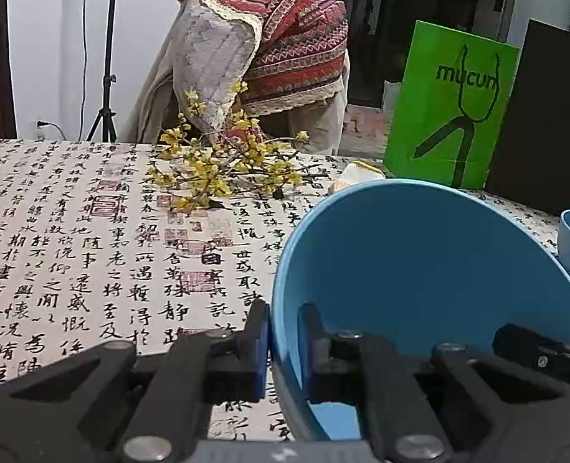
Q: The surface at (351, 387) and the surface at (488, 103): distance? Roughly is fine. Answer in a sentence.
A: The distance of the surface at (351, 387) from the surface at (488, 103) is about 76 cm.
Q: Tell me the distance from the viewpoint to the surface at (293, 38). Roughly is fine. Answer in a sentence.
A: The camera sees the surface at (293, 38) at a depth of 117 cm.
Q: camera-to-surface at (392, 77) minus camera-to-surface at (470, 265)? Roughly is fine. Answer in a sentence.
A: The camera's distance to the surface at (392, 77) is greater than its distance to the surface at (470, 265) by 338 cm.
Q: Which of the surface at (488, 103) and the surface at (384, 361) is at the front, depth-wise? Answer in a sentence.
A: Between the surface at (488, 103) and the surface at (384, 361), the one more in the foreground is the surface at (384, 361).
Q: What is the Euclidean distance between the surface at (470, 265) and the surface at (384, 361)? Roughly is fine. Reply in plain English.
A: Straight-line distance, the surface at (470, 265) to the surface at (384, 361): 14 cm.
